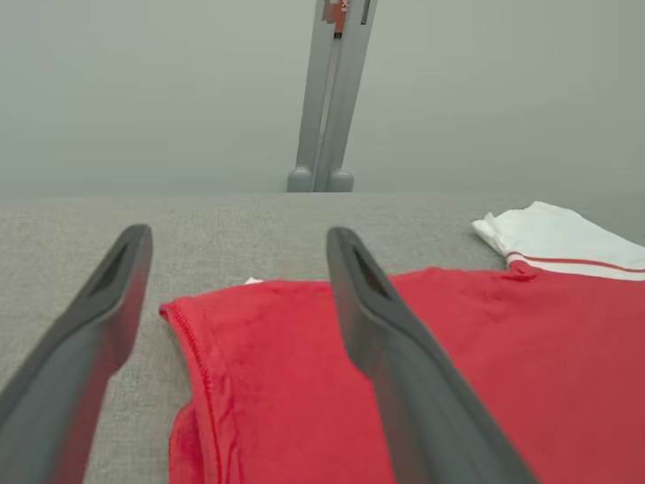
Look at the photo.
Compute the depth of the surface at 56,296 in camera coordinates. Report lengths in centimetres. A rough figure will do. Tell me briefly.
=> 26 centimeters.
Which one is deeper in the image, the surface at 120,258 or the surface at 256,130? Answer in a sentence.
=> The surface at 256,130 lies farther out.
Farther one, the surface at 116,396 or the surface at 5,243? Answer in a sentence.
=> I'd go with the surface at 5,243.
